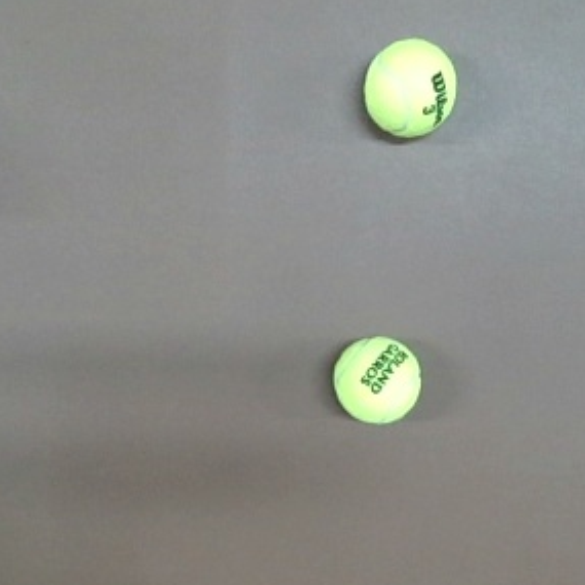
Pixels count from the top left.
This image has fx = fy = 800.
Question: 6 inches of clearance, enough for the tennis ball at 413,74?
Answer: Yes

Question: How far away from the viewer does the tennis ball at 413,74 sit, in inches? No need to be exact.
Answer: Approximately 22 inches

